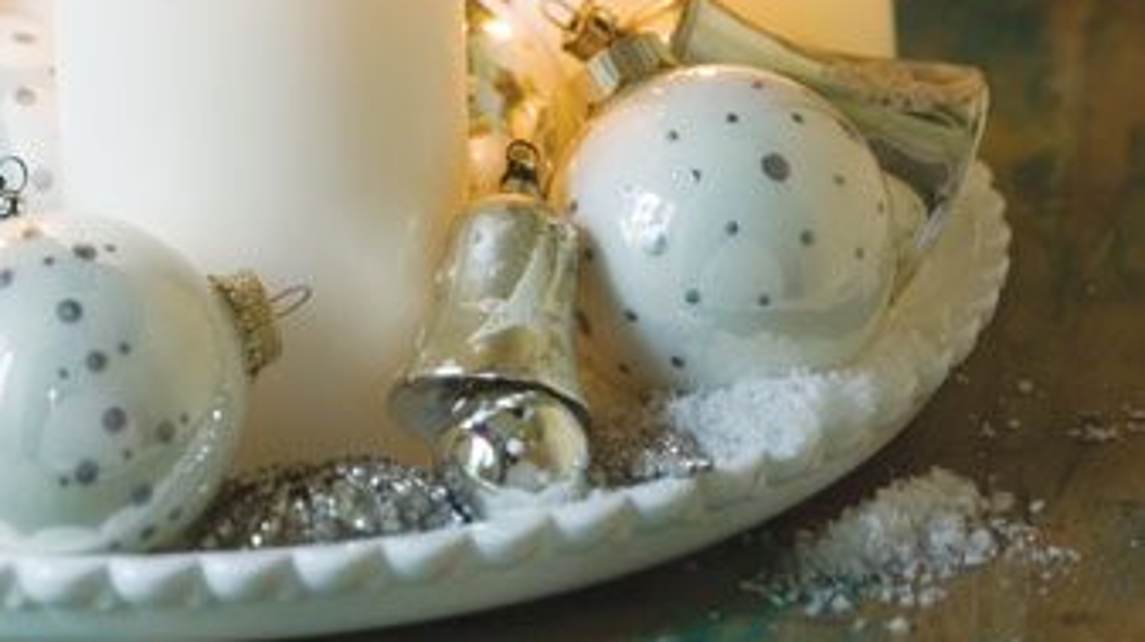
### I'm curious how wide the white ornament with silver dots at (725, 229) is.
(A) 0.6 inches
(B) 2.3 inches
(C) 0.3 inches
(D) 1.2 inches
(B)

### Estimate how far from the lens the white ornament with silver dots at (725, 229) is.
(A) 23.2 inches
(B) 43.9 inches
(B)

